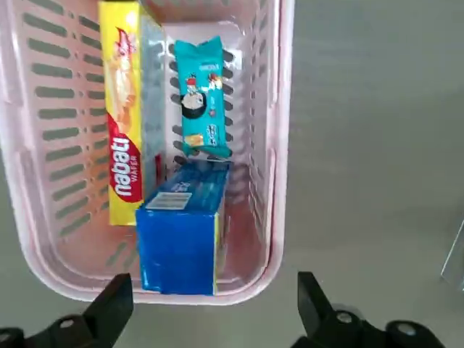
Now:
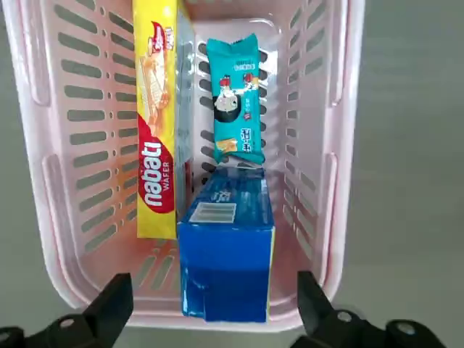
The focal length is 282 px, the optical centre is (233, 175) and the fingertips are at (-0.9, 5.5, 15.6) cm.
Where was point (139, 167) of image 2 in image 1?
[110, 160]
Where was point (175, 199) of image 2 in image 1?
[143, 189]
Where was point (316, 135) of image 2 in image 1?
[263, 132]
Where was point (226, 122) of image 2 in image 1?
[193, 119]
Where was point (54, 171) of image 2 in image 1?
[28, 165]
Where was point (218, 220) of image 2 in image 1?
[170, 207]
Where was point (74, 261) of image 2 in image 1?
[49, 246]
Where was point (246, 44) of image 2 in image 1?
[210, 46]
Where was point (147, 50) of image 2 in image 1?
[113, 54]
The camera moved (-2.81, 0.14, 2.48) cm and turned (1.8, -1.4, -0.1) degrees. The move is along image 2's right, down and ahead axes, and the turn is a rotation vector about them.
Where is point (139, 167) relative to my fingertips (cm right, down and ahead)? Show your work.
Same point in image 1: (110, 160)
Lens distortion: small
Corrected for the turn = (110, 160) rotated by (-1.8, 1.4, 0.1) degrees = (118, 169)
Shift in x = 118 - 139 = -21 px
Pixels from centre = 118 - 233 = -115 px
Depth = (focal length · move right - pixels from centre · move ahead) / shift = (282 · (-2.81) - (-115) · 2.48) / (-21) = (-792.42 - (-285.2)) / (-21) = -507.22 / (-21) = 24.2 cm
Right of the camera = (x - centre x) · depth / focal length = (139 - 233) · 24.2 / 282 = -8.1 cm
Down from the camera = (y - centre y) · depth / focal length = (167 - 175) · 24.2 / 282 = -0.7 cm
From the fingertips = (right, down, depth) - fingertips = (-8.1, -0.7, 24.2) - (-0.9, 5.5, 15.6) = (-7.2, -6.2, 8.6) cm
Between the fingers? no
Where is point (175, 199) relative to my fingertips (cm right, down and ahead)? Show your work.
Same point in image 1: (143, 189)
Lens distortion: small
Corrected for the turn = (143, 189) rotated by (-1.8, 1.4, 0.1) degrees = (150, 198)
Shift in x = 150 - 175 = -25 px
Pixels from centre = 150 - 233 = -83 px
Depth = (focal length · move right - pixels from centre · move ahead) / shift = (282 · (-2.81) - (-83) · 2.48) / (-25) = (-792.42 - (-205.84)) / (-25) = -586.58 / (-25) = 23.5 cm
Right of the camera = (x - centre x) · depth / focal length = (175 - 233) · 23.5 / 282 = -4.8 cm
Down from the camera = (y - centre y) · depth / focal length = (199 - 175) · 23.5 / 282 = 2.0 cm
From the fingertips = (right, down, depth) - fingertips = (-4.8, 2.0, 23.5) - (-0.9, 5.5, 15.6) = (-3.9, -3.5, 7.9) cm
Between the fingers? no
